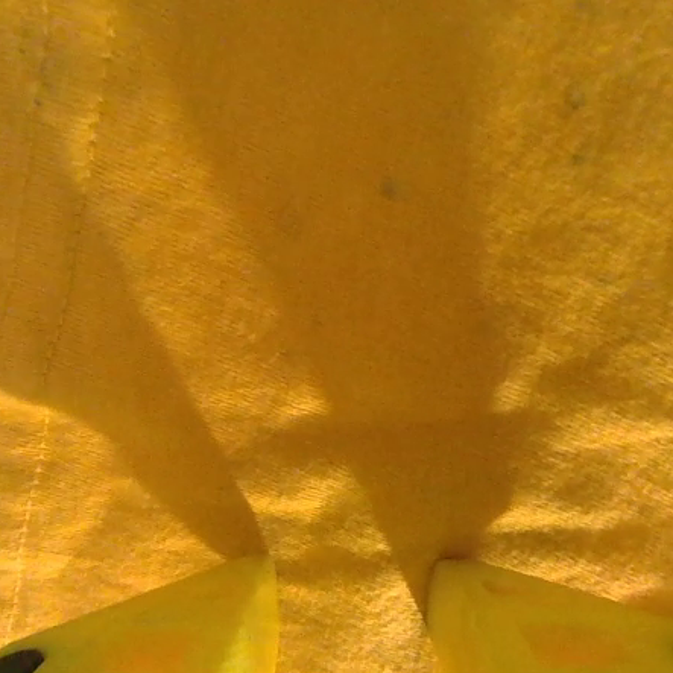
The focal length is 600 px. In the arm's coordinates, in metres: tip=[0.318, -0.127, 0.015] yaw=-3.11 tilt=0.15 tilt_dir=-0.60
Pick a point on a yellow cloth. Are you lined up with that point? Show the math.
Yellow cloth: pixel (359, 289)
Spot straight below the gripper: (358, 586)
Offset right in the image ≈ 0.002 m
Offset up in the image ≈ 0.048 m
Image right, in the arm's axes = (cos(yaw), sin(yaw)) = (cos(-3.11), sin(-3.11)) = (-1.000, -0.032)
Image up, in the arm's axes = (-sin(yaw), cos(yaw)) = (0.032, -1.000)
Move = offset right × image right + offset up × image up = 0.002 × (-1.000, -0.032) + 0.048 × (0.032, -1.000) = (0.000, -0.048) m
Target = tip + move = (0.318, -0.127) + (0.000, -0.048) = (0.318, -0.175) m
Length of the move = √(0.000² + (-0.048)²) = 0.048 m
Lined up (within 0.02 m)? 0.048 ≥ 0.02, so no
